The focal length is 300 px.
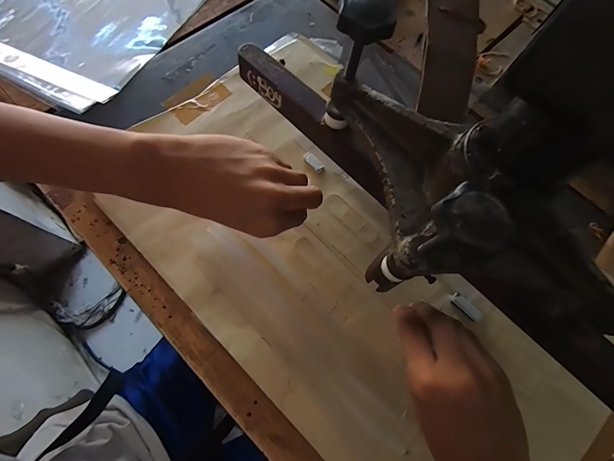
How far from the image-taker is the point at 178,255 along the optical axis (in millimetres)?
294

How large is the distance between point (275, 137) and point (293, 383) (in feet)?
0.849

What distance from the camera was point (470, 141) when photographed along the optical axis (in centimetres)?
17.3

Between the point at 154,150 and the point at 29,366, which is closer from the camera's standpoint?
the point at 154,150

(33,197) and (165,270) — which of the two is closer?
(165,270)

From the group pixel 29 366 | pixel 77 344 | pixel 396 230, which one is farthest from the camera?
pixel 77 344

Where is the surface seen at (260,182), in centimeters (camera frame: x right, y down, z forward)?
(-3.3, -3.4, 21.0)

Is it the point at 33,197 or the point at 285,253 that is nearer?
the point at 285,253

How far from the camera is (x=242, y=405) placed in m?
0.260

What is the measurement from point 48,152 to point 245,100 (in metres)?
0.209

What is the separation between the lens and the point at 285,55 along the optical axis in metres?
0.394

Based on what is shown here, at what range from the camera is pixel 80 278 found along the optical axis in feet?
3.586

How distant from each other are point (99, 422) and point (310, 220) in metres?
0.418

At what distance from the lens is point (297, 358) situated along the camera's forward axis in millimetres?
275

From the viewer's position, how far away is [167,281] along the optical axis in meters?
0.287

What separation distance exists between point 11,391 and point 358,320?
2.902 feet

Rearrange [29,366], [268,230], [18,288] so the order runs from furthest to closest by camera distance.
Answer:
1. [18,288]
2. [29,366]
3. [268,230]

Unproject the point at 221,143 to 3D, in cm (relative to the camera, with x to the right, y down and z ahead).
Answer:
(-6.2, -6.4, 21.9)

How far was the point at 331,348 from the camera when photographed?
280 mm

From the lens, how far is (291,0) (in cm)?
43.0

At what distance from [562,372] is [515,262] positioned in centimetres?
17.7

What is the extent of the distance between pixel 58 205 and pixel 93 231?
4.7cm

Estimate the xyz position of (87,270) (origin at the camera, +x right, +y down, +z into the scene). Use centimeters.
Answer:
(-80.6, 14.8, 110.7)
